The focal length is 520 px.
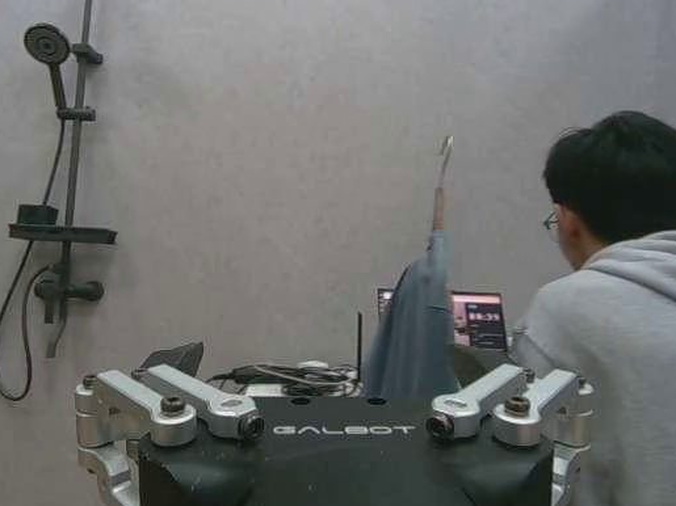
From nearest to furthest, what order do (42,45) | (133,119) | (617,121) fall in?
(617,121) → (42,45) → (133,119)

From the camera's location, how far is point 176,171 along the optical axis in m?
1.513

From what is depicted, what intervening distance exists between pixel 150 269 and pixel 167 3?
824 mm

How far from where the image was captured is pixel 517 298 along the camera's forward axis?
1.606 m

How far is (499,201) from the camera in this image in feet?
5.293

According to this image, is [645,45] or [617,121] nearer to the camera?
[617,121]

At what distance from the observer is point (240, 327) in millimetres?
1518

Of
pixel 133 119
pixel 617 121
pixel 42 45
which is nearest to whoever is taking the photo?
pixel 617 121

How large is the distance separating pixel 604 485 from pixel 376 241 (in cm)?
103.6

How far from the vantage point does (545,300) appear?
0.628 m

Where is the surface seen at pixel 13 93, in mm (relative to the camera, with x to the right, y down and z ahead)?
(-980, -483, 1466)

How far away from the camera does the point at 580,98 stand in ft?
5.416

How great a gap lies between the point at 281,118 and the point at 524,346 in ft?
3.712

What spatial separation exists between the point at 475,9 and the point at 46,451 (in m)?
1.866

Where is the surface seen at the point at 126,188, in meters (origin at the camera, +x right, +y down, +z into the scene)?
(-0.633, -0.195, 1.495)

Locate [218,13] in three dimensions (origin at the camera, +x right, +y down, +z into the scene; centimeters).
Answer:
(-36.9, -74.3, 154.0)

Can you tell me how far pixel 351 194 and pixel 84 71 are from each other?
875 mm

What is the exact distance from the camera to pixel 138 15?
151.5 centimetres

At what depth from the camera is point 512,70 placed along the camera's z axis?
163.1 cm

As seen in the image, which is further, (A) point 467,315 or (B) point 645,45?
(B) point 645,45

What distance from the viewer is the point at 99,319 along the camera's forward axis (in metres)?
1.475

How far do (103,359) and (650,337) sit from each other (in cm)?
138.1

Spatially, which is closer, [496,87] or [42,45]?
[42,45]
